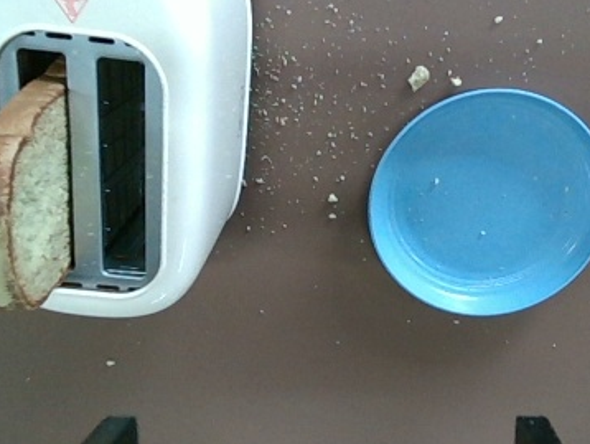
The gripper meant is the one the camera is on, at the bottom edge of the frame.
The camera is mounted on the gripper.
Teleop check — nudging the hand 400 millimetres forward, would it still be short of the white toaster at (191, 51)? Write 1 for yes and 0 for no.
Answer:
0
Teleop check — nudging the hand 150 millimetres forward, would it still be short of the blue plate at (491, 200)? Write 1 for yes and 0 for no.
Answer:
1
Do we move right or left to line up with the blue plate at (491, 200)? Tell me briefly.
Answer:
From what I can see, right.
For the hand to aim right at the blue plate at (491, 200), up or down according to its camera? Answer in a sentence.
Answer:
Move up in the image.
Figure out whether the white toaster at (191, 51) lies left or right of the hand. Answer in a sentence.
Answer:
Pretty sure it's left.
